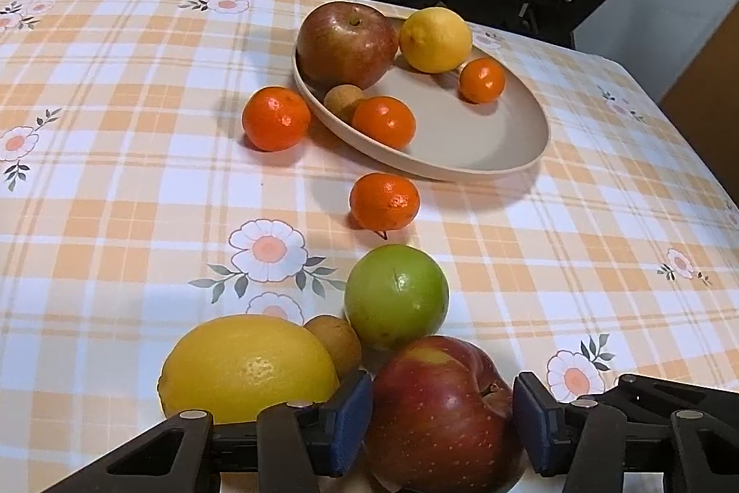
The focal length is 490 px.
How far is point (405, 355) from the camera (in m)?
0.162
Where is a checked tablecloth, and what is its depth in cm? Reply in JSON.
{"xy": [93, 192], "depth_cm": 20.4}
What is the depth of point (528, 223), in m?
0.318
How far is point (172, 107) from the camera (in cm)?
25.8
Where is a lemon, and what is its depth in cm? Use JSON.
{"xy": [249, 369], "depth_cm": 14.2}
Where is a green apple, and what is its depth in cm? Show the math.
Location: (395, 296)
Opposite edges: (345, 316), (444, 274)
Size in pixels = sqrt((444 - 345)^2 + (316 - 274)^2) = 108 px
Actual size ≈ 4.6 cm
Distance from the camera = focal length * actual size / size in pixels = 490 * 4.6 / 108 = 20.9 cm
